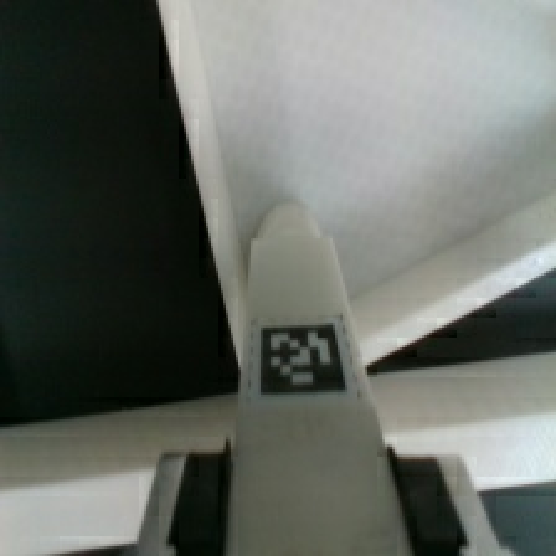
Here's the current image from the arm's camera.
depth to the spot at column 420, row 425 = 173 millimetres
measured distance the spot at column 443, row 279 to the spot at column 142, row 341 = 137 millimetres
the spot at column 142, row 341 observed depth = 186 millimetres
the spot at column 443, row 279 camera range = 167 millimetres
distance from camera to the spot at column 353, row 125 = 169 millimetres
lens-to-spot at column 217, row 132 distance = 166 millimetres
